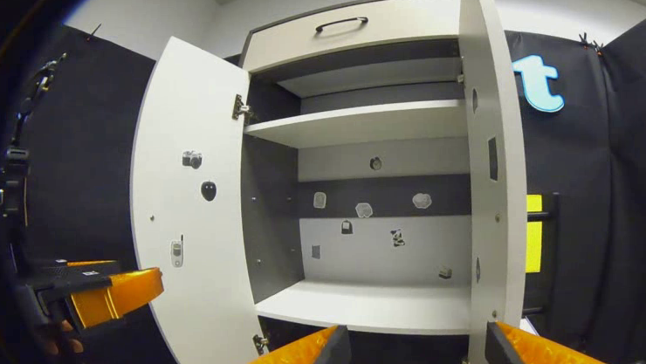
From this vantage point, how far off is pixel (200, 155) in metres?
0.520 meters
Quick one: depth of pixel (625, 127) in metres?
0.537 meters
Is pixel (407, 250) nearer than 0.3 meters to the camera or not? Write 1 for yes and 0 for no.
0
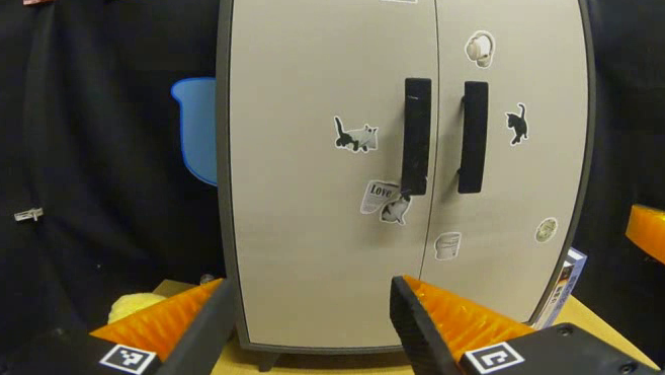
From this vantage point, how far off is pixel (252, 191) in metres?
0.400 meters
Quick one: depth of pixel (466, 85) in metres?
0.325 meters
Is pixel (320, 350) nearer than 1 meter to the camera or not? Write 1 for yes and 0 for no.
1
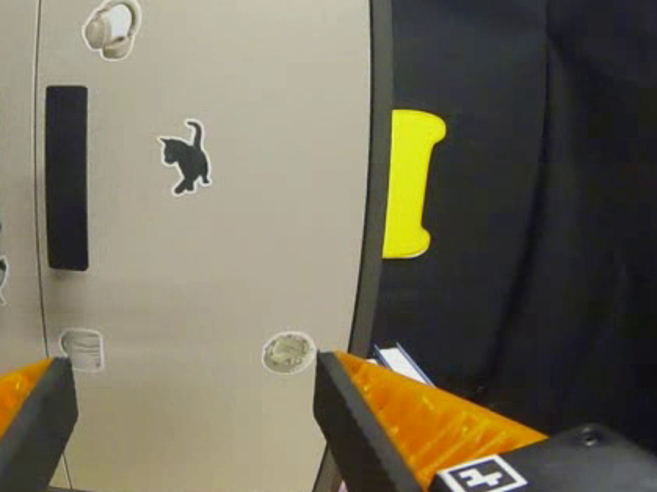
From this vantage point, how far off is pixel (428, 470) in metres?
0.095 meters
Quick one: depth of pixel (27, 265) in metres?
0.341 meters
Is pixel (392, 461) nearer than 0.2 meters to the camera or not? Write 1 for yes and 0 for no.
1
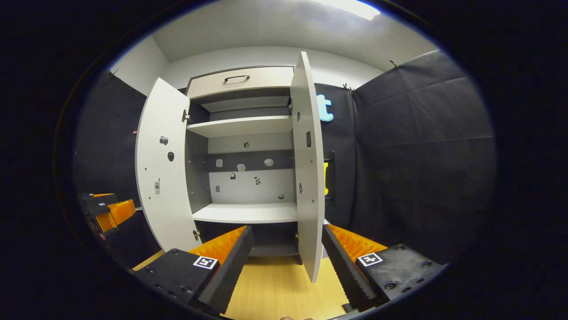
From this vantage point, how far off is pixel (319, 100) in metres?
1.119 meters
Quick one: depth of pixel (241, 63) in metres?
1.033 meters
Is pixel (325, 131) nearer than 2.4 meters to the camera or not? Write 1 for yes and 0 for no.
1
